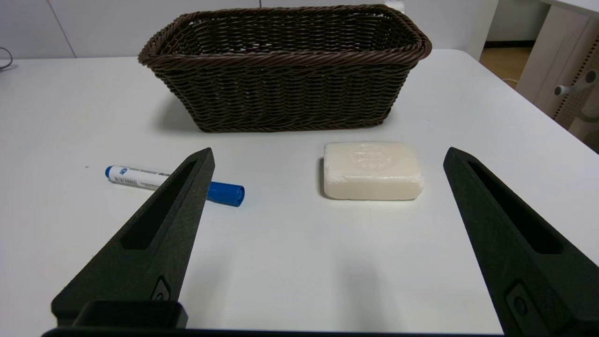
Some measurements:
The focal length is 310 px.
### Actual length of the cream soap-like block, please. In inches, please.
approx. 3.4 inches

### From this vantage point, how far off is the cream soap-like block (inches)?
approx. 10.5 inches

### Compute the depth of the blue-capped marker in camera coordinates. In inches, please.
approx. 11.4 inches

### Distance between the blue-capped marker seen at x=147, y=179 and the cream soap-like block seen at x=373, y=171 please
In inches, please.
approx. 8.3 inches

